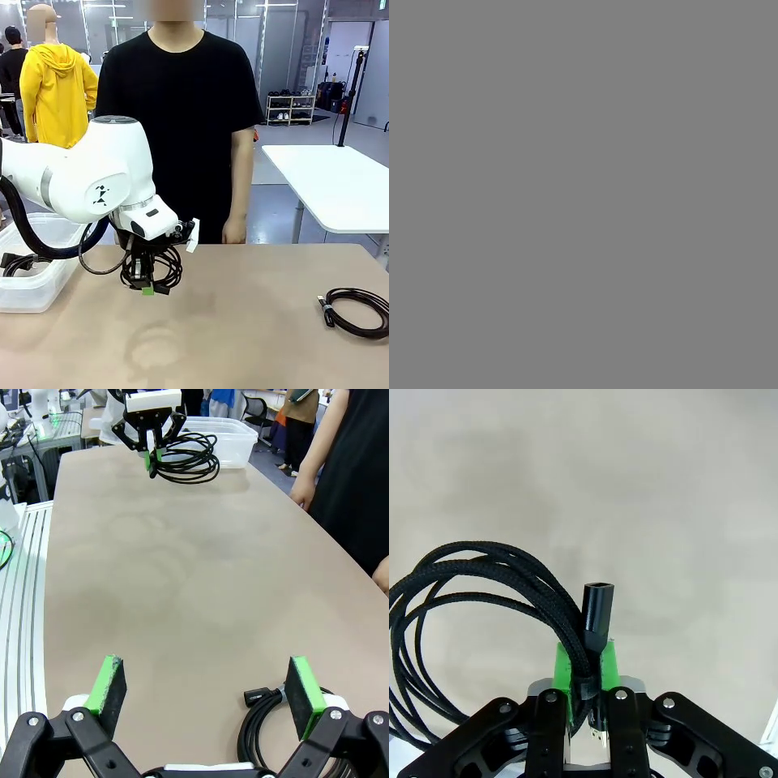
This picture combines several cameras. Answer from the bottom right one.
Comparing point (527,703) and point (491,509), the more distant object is point (491,509).
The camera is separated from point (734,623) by 26.7 centimetres.
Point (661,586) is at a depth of 26.3 centimetres.
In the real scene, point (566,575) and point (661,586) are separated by 8.7 centimetres, point to point.
